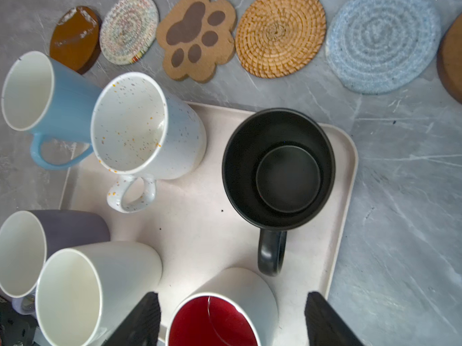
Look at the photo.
The tray at (x=202, y=238) lies ahead of the gripper tips, along the gripper axis, by 0.15 m.
The horizontal and vertical correction to target the paw-shaped cork coaster at (x=195, y=41) is 0.05 m left and 0.10 m up.
With the gripper as reference, the light blue mug at (x=68, y=95) sits to the left.
To line the gripper up with the speckled white mug at (x=148, y=131), it should move 0.11 m left and 0.00 m up.
The black cup at (x=278, y=165) is located 0.17 m from the end effector's fingertips.
The side of the gripper that the tray at (x=202, y=238) is on is the left.
